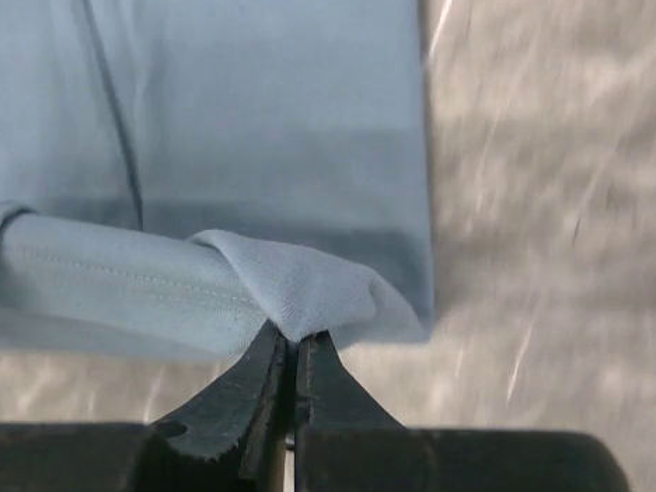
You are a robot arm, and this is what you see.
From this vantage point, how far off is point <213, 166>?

Estimated at 25.0 cm.

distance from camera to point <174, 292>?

I'd say 16.2 cm.

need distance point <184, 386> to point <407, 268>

They're about 13.4 cm apart.

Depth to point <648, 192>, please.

20.0 cm.

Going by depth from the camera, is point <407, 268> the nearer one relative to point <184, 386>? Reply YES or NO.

YES

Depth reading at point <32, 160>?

Maybe 28.3 cm.

